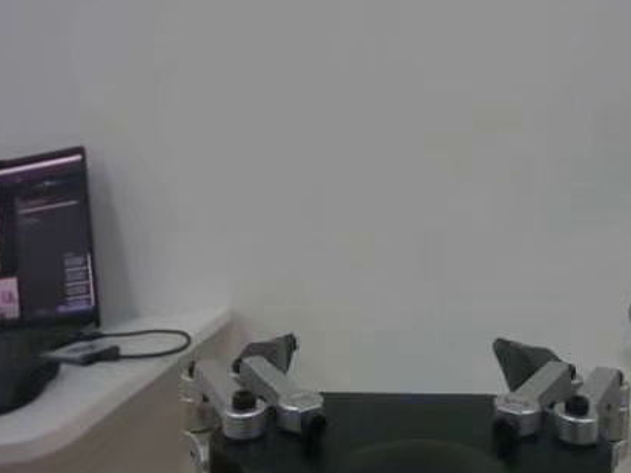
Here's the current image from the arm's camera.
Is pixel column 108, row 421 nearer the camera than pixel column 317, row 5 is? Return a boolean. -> False
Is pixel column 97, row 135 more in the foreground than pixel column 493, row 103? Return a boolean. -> False
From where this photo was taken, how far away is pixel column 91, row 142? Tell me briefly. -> About 77.9 cm from the camera.
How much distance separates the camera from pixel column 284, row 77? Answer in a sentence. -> Its depth is about 68.7 cm.
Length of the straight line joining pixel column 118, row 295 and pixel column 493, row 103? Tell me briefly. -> Best guess: 60.0 cm.
